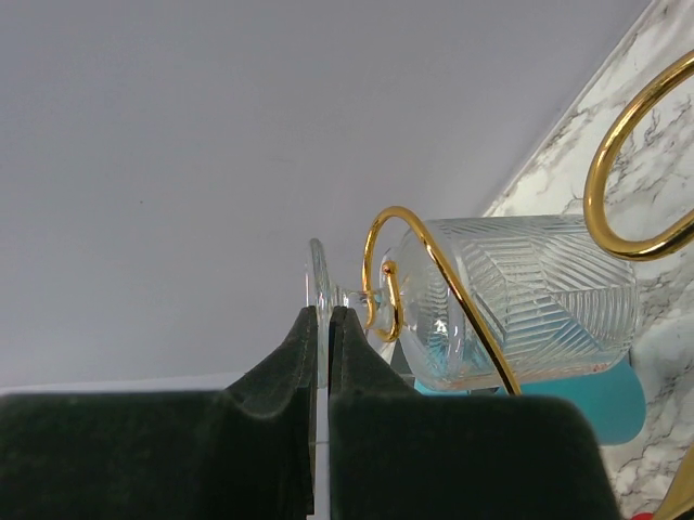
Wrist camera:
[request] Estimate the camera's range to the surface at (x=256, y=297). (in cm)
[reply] ~78.3 cm
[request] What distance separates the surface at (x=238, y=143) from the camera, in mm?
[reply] ~501 mm
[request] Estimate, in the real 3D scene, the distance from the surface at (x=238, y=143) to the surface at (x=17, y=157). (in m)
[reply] ~0.242 m
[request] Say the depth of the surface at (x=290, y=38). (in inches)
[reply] ~16.1 in
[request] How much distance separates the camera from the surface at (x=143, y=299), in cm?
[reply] ~72.9 cm
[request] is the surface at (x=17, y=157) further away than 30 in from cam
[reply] No
